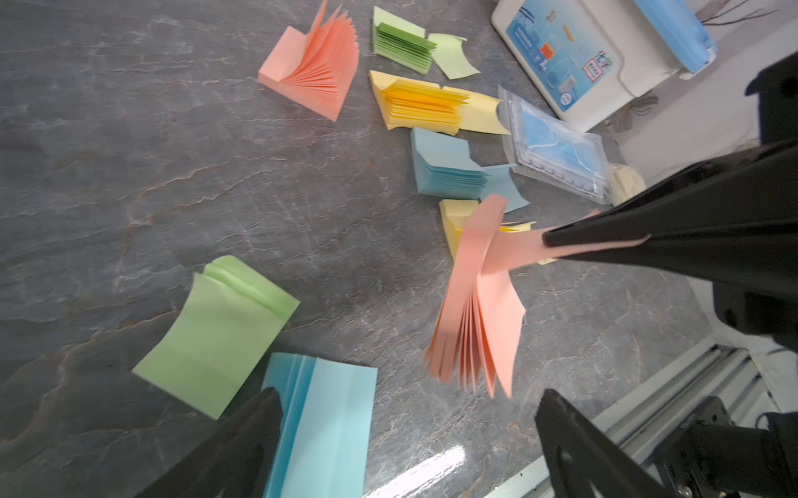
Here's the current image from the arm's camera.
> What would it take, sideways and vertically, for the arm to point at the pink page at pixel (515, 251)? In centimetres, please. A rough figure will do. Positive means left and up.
-5, 3
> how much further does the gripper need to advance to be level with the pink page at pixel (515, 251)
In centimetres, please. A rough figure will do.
5
